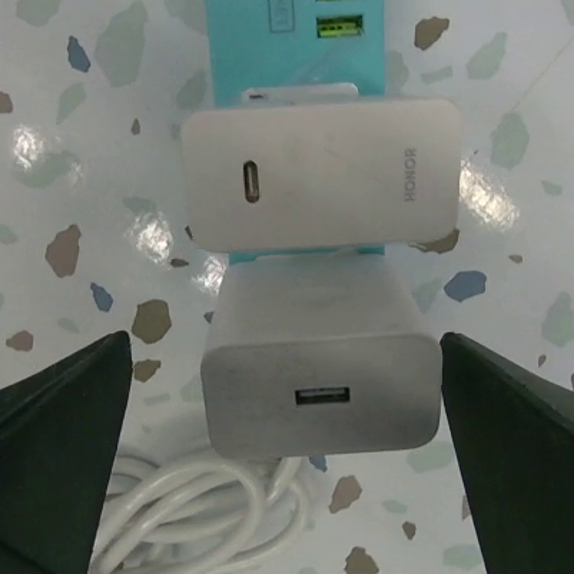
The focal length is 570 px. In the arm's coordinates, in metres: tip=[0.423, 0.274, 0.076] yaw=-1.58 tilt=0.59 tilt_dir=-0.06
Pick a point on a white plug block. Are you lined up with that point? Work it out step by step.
White plug block: at (352, 173)
Going straight down, the gripper lands at: (283, 347)
Error right in the picture ≈ 0.013 m
Error up in the picture ≈ 0.047 m
Picture right, in the arm's axes = (cos(yaw), sin(yaw)) = (cos(-1.58), sin(-1.58)) = (-0.009, -1.000)
Picture up, in the arm's axes = (-sin(yaw), cos(yaw)) = (1.000, -0.009)
Move = error right × picture right + error up × picture up = 0.013 × (-0.009, -1.000) + 0.047 × (1.000, -0.009) = (0.047, -0.013) m
Target = tip + move = (0.423, 0.274) + (0.047, -0.013) = (0.470, 0.261) m
Distance to move = √(0.047² + (-0.013)²) = 0.049 m
Lined up (within 0.02 m)? 0.049 ≥ 0.02, so no
